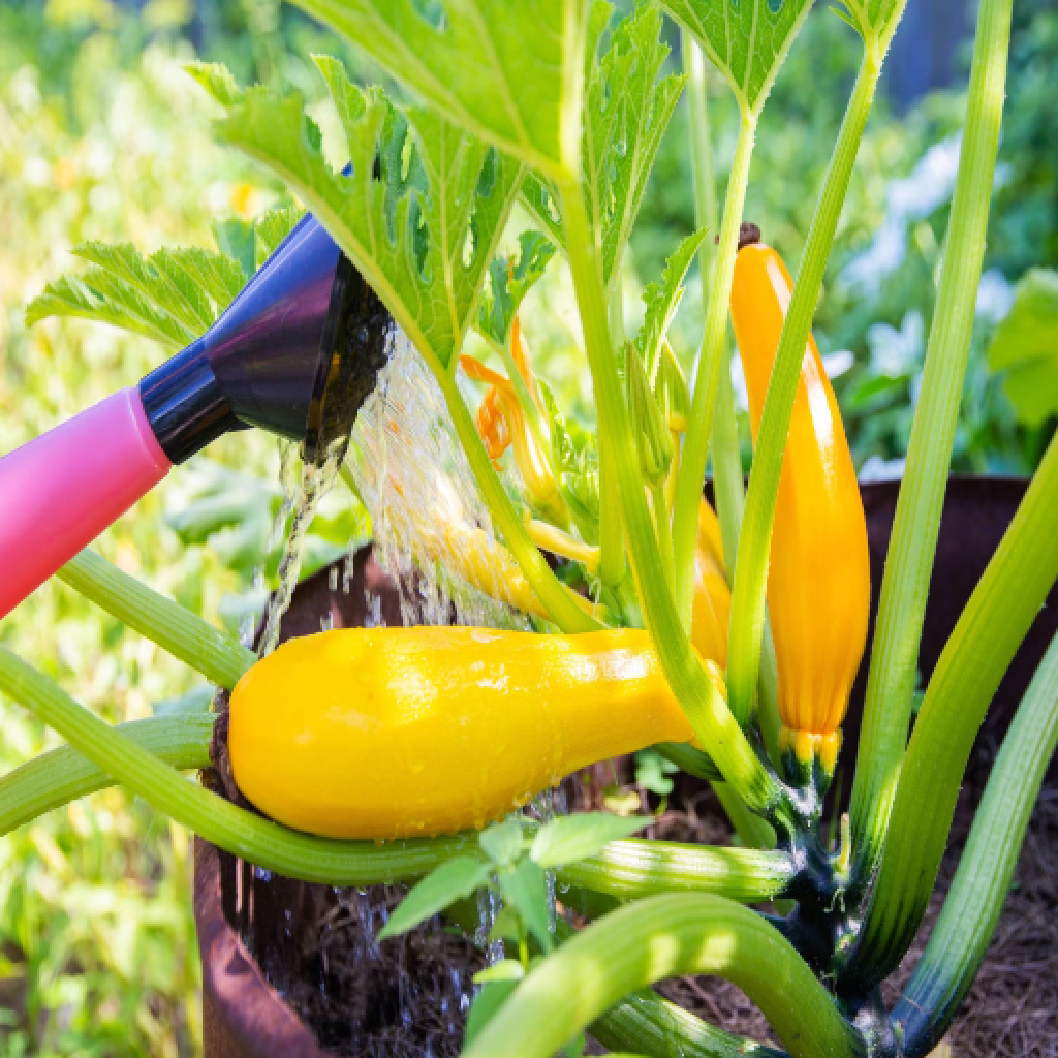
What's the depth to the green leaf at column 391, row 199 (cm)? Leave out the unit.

62.0

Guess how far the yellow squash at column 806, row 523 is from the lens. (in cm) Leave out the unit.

70.3

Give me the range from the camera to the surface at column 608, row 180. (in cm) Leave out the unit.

66.0

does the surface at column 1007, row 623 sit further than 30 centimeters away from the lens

Yes

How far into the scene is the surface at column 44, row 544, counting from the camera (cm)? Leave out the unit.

62.8

